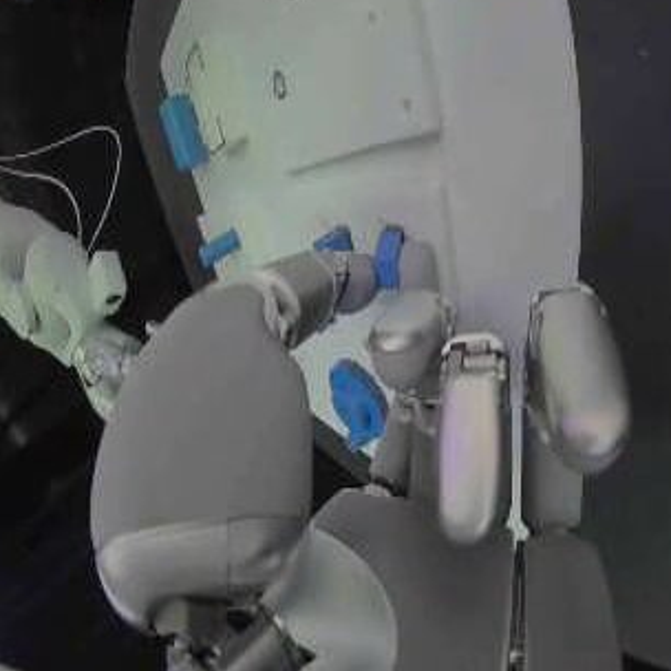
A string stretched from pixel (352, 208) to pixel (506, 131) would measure 0.082 m.
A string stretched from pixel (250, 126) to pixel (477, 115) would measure 0.155 m.
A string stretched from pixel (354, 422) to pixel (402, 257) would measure 0.134 m.
